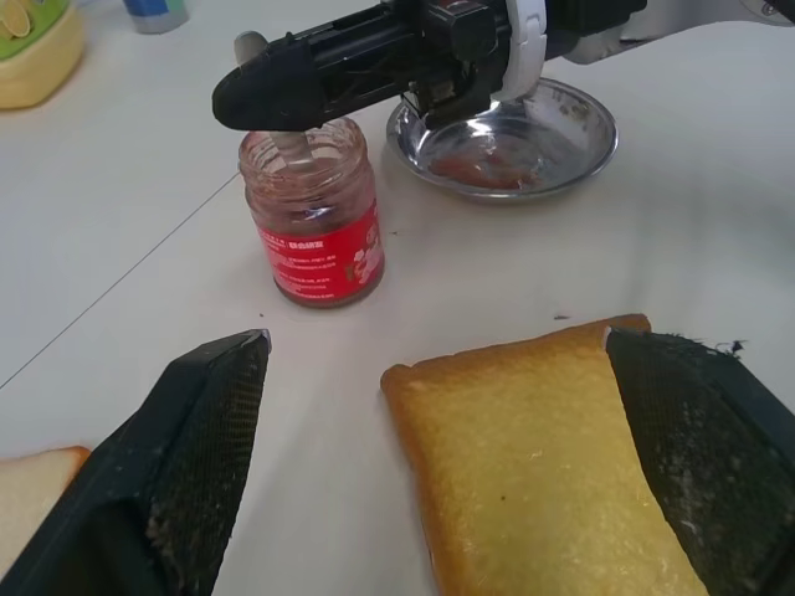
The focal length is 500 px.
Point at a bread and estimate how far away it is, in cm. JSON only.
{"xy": [539, 505], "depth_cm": 15.9}
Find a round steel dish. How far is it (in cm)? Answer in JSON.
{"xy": [534, 145], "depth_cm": 32.1}
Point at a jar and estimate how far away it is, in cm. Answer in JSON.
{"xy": [313, 211], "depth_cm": 20.1}
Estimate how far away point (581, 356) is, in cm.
19.2
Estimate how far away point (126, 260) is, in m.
0.283
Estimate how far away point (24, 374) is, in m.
0.235
